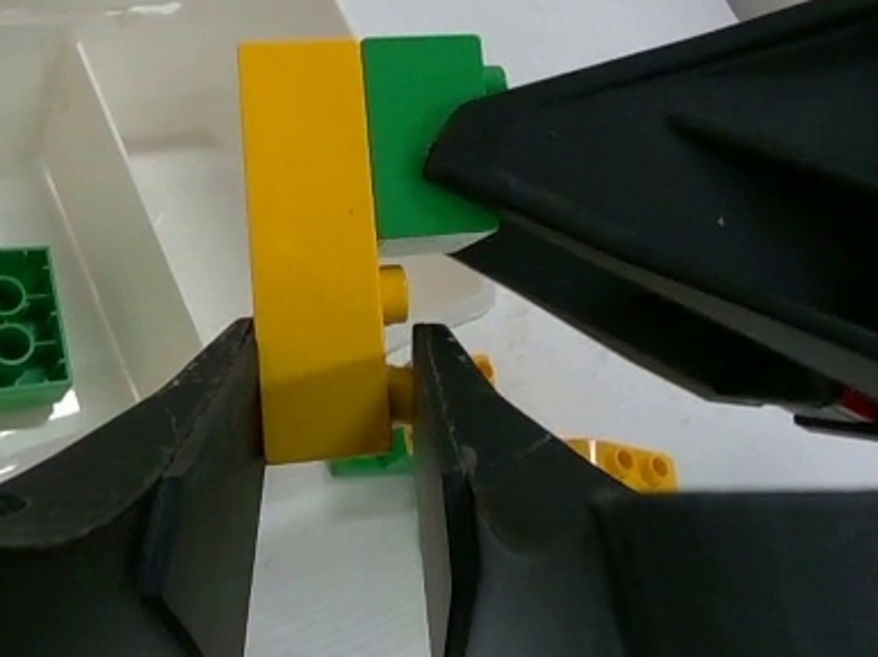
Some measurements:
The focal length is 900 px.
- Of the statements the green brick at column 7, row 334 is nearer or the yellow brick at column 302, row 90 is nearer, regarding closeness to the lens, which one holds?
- the yellow brick is nearer
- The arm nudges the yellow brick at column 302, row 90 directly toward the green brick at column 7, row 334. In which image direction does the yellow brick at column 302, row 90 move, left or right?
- left
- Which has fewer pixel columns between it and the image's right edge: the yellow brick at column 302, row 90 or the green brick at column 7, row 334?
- the yellow brick
